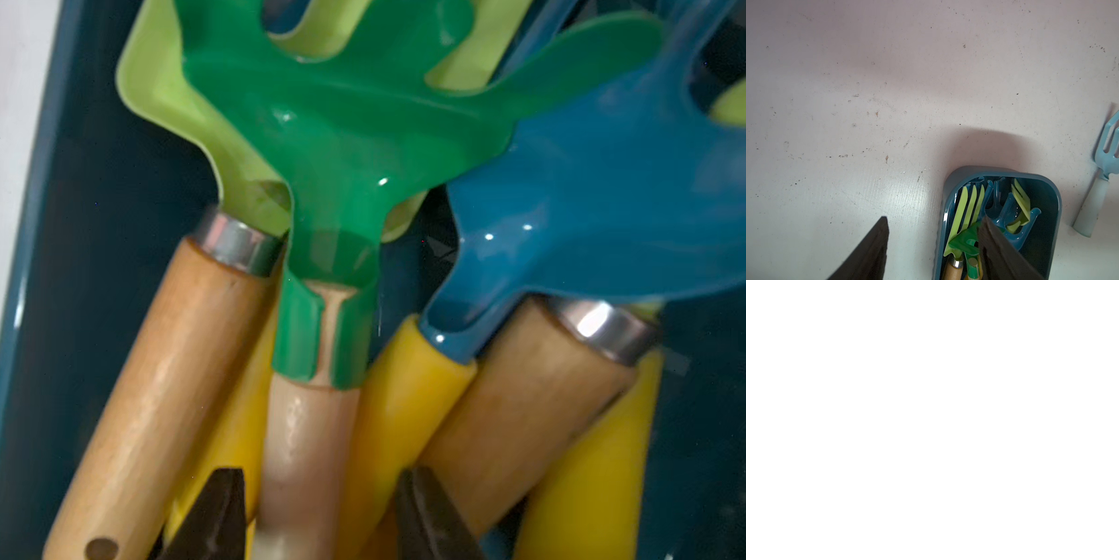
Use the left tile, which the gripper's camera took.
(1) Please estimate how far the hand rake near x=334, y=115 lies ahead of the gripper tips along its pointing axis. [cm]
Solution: 2.4 cm.
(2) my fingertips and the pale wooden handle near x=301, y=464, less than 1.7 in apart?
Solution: Yes.
